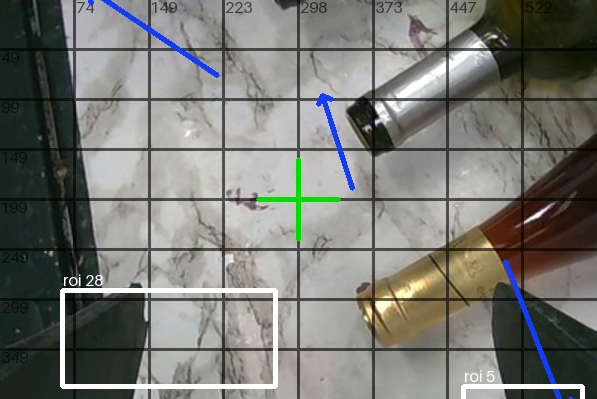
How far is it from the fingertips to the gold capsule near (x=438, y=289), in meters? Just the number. 0.114
